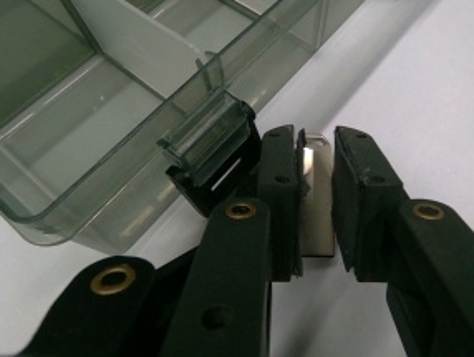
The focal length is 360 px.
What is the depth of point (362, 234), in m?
0.074
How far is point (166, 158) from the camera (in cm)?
8.5
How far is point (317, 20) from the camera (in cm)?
11.9
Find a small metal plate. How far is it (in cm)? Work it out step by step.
Pixel: (319, 208)
Endpoints: (317, 133), (317, 256)
Apparent span = 256 - 133 = 123 px
Real span ~ 3.4 cm
Distance = focal length * real span / apparent span = 360 * 3.4 / 123 = 10.0 cm
